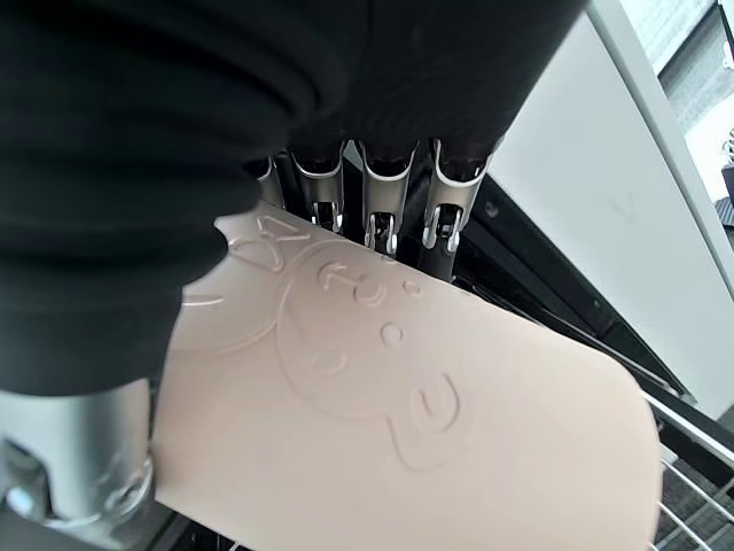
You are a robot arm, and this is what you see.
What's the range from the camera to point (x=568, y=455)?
0.088 m
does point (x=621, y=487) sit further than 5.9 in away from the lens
no
